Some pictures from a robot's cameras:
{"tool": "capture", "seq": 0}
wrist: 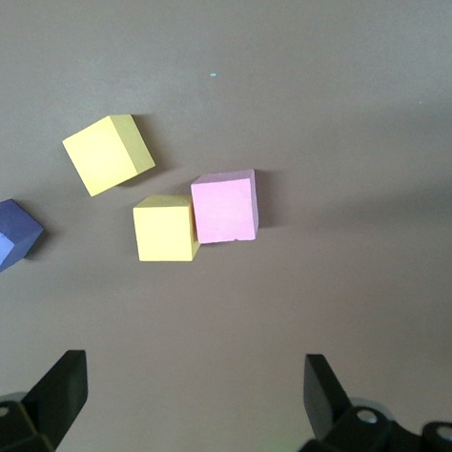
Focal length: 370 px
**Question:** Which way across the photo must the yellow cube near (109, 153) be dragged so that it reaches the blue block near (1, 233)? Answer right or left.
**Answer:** left

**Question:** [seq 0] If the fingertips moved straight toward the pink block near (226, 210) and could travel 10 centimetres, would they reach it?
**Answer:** No.

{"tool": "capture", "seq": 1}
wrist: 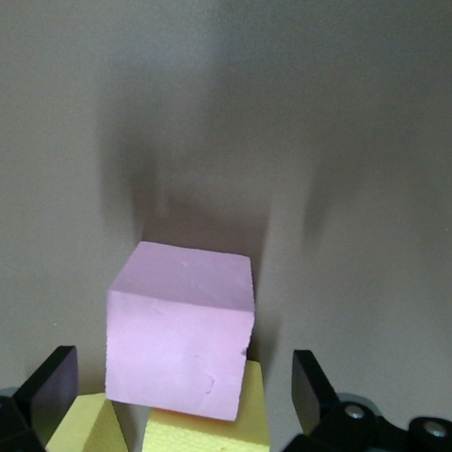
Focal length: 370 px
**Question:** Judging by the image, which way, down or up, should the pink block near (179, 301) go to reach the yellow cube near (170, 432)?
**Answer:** down

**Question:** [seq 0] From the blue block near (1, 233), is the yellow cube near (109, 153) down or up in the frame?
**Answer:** up

